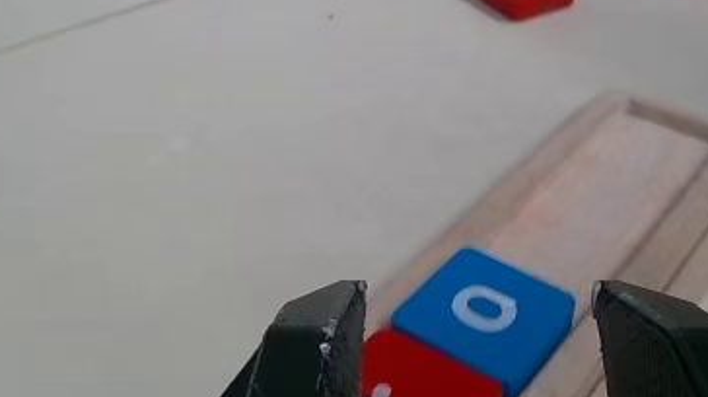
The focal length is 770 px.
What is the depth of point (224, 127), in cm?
23.7
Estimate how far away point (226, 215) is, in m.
0.21
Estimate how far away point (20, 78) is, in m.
0.26
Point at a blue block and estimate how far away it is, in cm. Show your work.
Position in the image: (483, 312)
Endpoints: (433, 277), (550, 357)
Size in pixels = √((550 − 433)² + (357 − 277)²) = 142 px
True size ≈ 3.2 cm
Distance from the camera = focal length × true size ÷ size in pixels = 770 × 3.2 ÷ 142 = 17.4 cm
